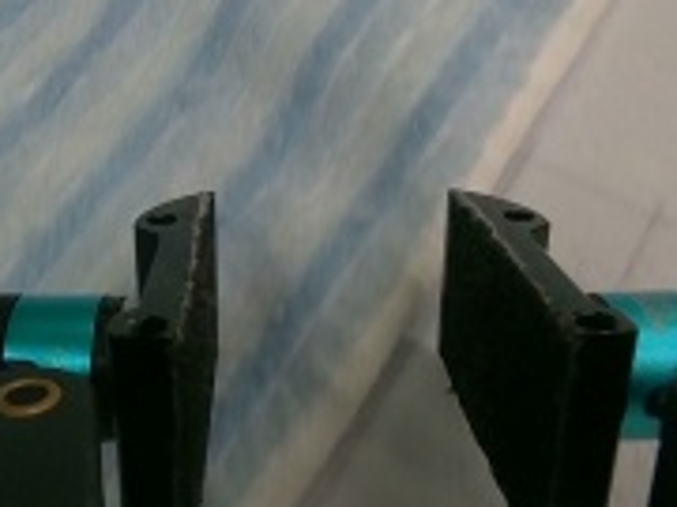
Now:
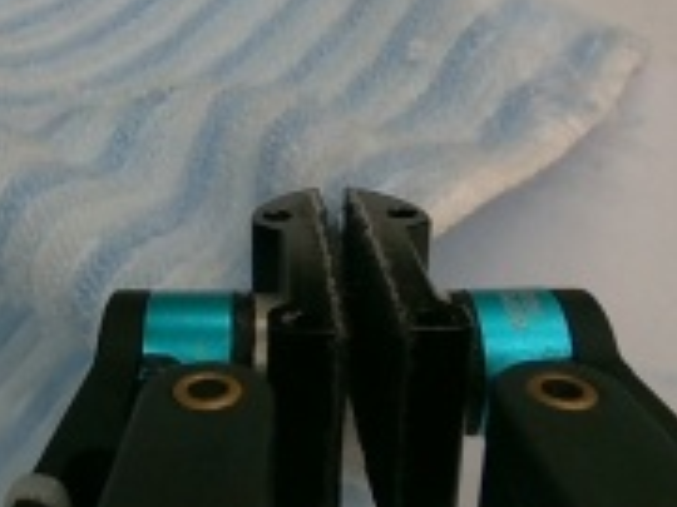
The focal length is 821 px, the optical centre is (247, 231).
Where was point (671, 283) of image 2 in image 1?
out of view
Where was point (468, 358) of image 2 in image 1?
on the gripper
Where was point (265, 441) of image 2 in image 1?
on the gripper
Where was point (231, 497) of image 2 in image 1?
on the gripper
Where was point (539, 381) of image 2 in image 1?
on the gripper
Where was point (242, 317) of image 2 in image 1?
on the gripper
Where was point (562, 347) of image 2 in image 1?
on the gripper
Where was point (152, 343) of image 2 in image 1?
on the gripper
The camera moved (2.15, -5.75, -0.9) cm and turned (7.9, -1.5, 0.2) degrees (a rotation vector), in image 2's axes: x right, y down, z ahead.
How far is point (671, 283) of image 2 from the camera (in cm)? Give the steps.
Match in image 1: out of view, so can't triangulate
Depth ≈ 15.7 cm
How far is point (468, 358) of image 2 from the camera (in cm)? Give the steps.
Match in image 1: it moves with the camera, so can't triangulate
Depth ≈ 7.7 cm
